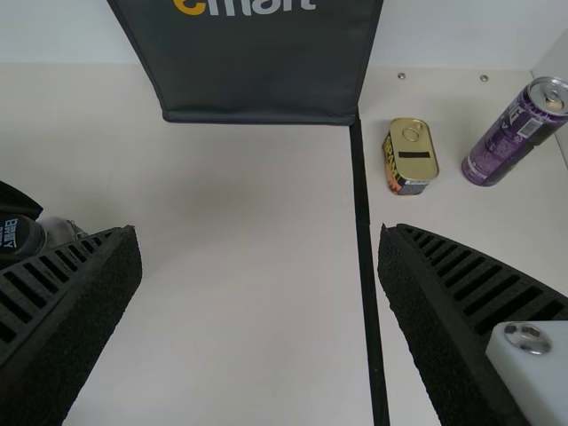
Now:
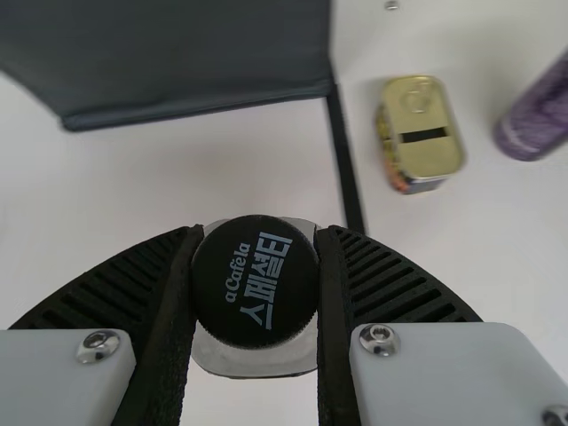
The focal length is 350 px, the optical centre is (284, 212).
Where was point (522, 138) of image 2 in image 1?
[477, 168]
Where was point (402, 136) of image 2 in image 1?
[400, 153]
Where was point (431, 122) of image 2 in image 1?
[419, 148]
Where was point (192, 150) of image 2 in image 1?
[253, 146]
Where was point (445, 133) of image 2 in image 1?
[428, 156]
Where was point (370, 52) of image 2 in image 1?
[383, 103]
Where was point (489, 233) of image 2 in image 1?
[452, 228]
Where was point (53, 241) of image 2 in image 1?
[146, 192]
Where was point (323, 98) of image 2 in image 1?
[348, 127]
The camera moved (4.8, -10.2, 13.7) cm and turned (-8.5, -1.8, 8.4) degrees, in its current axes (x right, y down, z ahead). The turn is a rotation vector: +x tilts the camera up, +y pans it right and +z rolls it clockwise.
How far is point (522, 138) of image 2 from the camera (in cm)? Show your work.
Same point in image 1: (477, 168)
Lens distortion: small
Corrected for the turn = (477, 168) rotated by (8.5, 1.8, -8.4) degrees = (486, 82)
Disparity in y = 82 - 138 = -56 px
Pixels from centre = 82 - 212 = -130 px
Depth = (focal length * move down - pixels from centre * move ahead) / disparity = (350 * (-10.2) - (-130) * 13.7) / (-56) = (-3570 - (-1781)) / (-56) = -1789 / (-56) = 31.9 cm
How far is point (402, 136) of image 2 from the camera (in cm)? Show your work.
Same point in image 1: (400, 153)
Lens distortion: small
Corrected for the turn = (400, 153) rotated by (8.5, 1.8, -8.4) degrees = (403, 79)
Disparity in y = 79 - 136 = -57 px
Pixels from centre = 79 - 212 = -133 px
Depth = (focal length * move down - pixels from centre * move ahead) / disparity = (350 * (-10.2) - (-133) * 13.7) / (-57) = (-3570 - (-1822.1)) / (-57) = -1747.9 / (-57) = 30.7 cm
